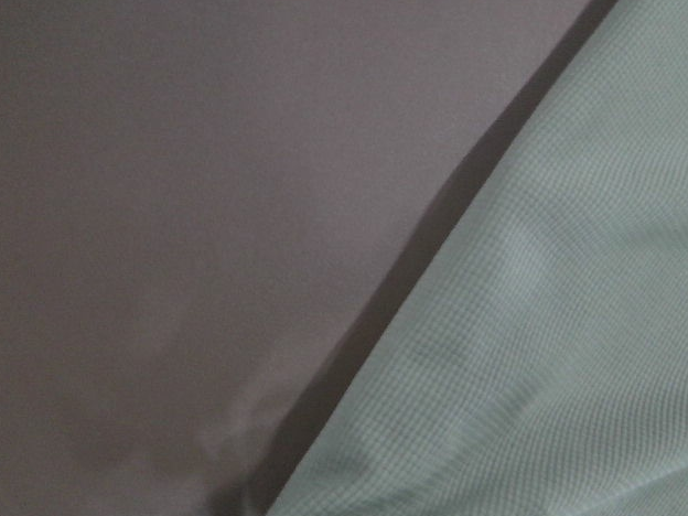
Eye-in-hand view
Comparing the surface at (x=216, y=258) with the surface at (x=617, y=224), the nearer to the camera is the surface at (x=216, y=258).
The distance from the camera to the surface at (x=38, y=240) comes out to 13.6 cm.
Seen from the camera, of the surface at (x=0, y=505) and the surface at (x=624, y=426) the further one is the surface at (x=624, y=426).
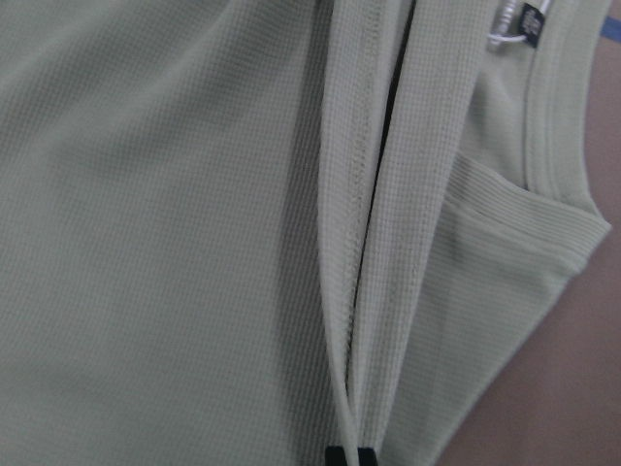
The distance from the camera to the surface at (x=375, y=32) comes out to 17.8 cm.
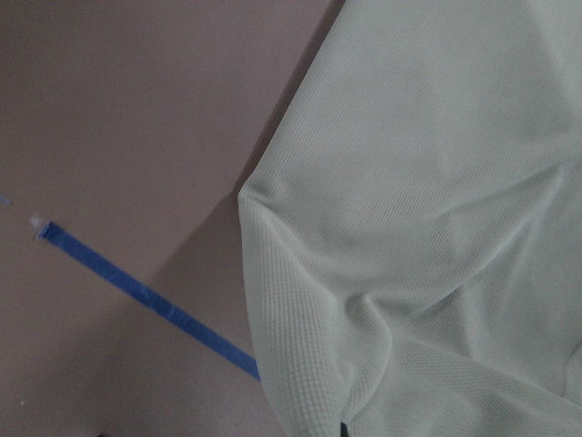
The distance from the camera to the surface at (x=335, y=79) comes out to 26.9 cm.
